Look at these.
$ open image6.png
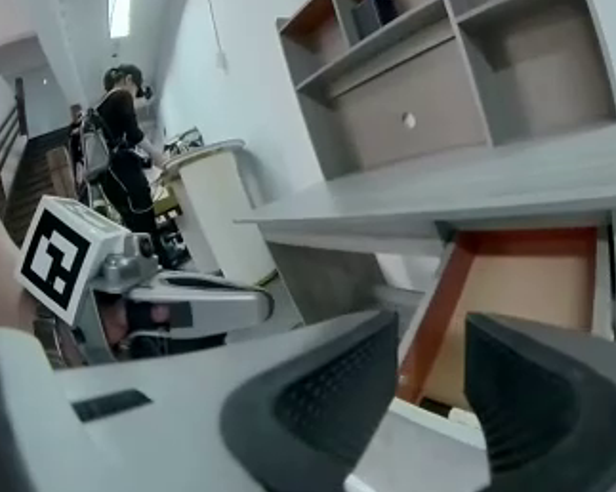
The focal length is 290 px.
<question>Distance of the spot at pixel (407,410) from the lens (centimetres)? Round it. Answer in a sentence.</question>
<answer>It's roughly 19 centimeters from the lens.</answer>
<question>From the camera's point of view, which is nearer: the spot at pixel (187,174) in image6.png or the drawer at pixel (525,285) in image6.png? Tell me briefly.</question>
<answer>Going with the drawer at pixel (525,285) in image6.png.</answer>
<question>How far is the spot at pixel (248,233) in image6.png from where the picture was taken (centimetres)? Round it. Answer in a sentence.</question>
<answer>I'd estimate 134 centimeters.</answer>
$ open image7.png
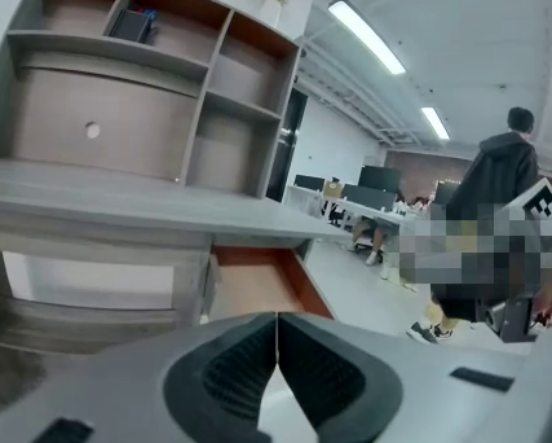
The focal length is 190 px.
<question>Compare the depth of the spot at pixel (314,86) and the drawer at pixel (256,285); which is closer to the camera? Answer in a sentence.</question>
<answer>It's the drawer at pixel (256,285).</answer>
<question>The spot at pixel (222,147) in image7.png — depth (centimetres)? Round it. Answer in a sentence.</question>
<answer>It's 53 centimeters away.</answer>
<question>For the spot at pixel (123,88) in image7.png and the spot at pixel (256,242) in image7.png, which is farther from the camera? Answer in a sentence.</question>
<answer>The spot at pixel (123,88) in image7.png is more distant.</answer>
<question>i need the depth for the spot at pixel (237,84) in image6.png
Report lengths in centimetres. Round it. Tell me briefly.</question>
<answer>Looks like 138 centimeters.</answer>
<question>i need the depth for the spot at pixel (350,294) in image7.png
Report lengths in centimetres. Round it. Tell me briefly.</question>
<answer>Roughly 144 centimeters.</answer>
